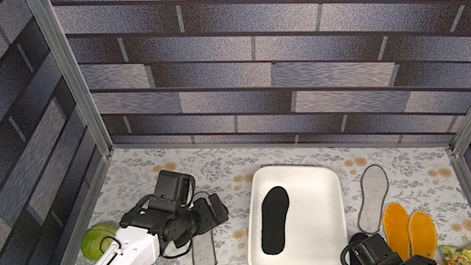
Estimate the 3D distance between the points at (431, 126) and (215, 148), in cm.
72.1
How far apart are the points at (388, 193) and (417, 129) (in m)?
0.283
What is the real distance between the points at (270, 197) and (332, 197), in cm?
18.0
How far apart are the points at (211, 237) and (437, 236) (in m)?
0.623
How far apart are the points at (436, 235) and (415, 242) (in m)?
0.066
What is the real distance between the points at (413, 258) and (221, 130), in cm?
76.7
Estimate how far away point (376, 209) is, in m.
1.071
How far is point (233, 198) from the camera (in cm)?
110.5
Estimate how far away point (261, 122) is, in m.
1.213
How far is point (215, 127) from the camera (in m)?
1.221
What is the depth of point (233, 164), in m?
1.193
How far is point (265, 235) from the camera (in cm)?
100.7
